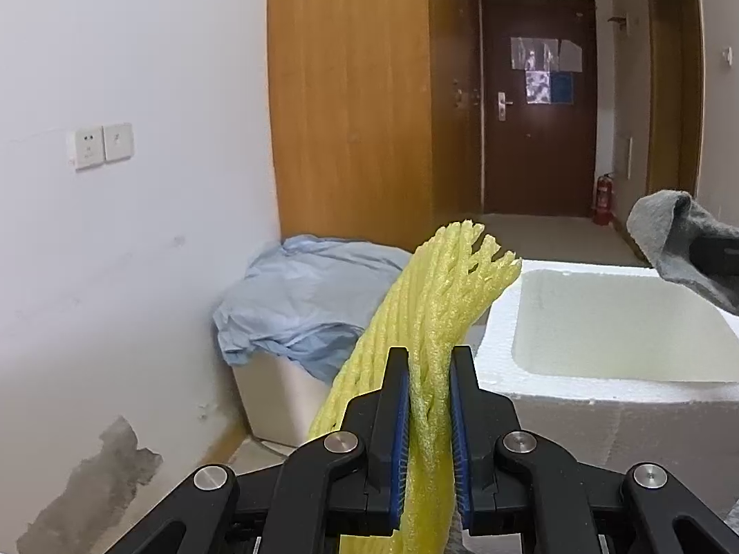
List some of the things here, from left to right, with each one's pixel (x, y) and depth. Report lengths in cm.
- white wall socket: [85, 145], 66.8 cm
- white wall socket: [118, 139], 76.1 cm
- white styrofoam box: [281, 400], 116.4 cm
- light blue cloth: [306, 300], 117.2 cm
- red fire extinguisher: [603, 196], 352.3 cm

